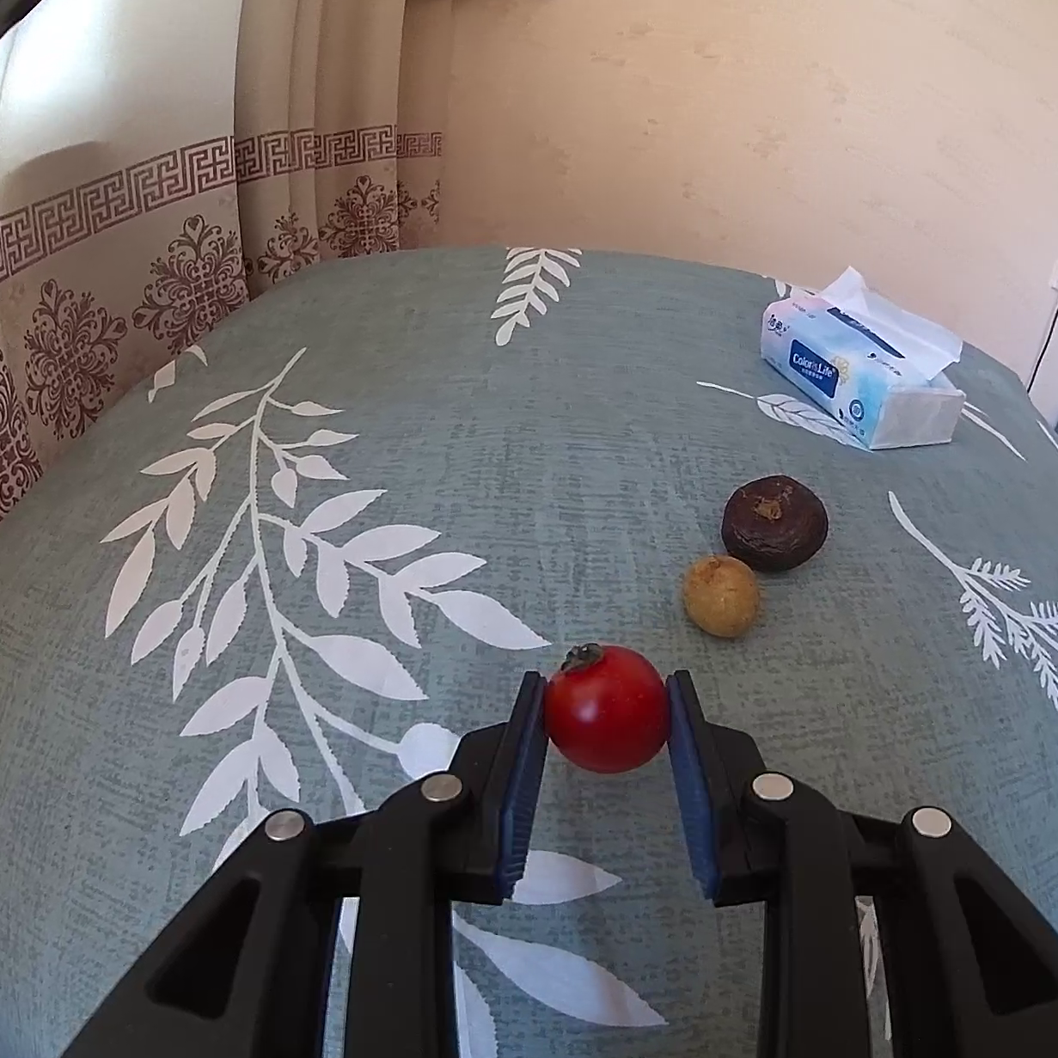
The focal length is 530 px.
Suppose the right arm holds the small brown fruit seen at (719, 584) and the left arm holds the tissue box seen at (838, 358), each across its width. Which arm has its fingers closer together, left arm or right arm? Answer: Right arm
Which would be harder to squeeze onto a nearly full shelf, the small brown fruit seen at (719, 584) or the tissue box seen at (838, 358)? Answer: The tissue box
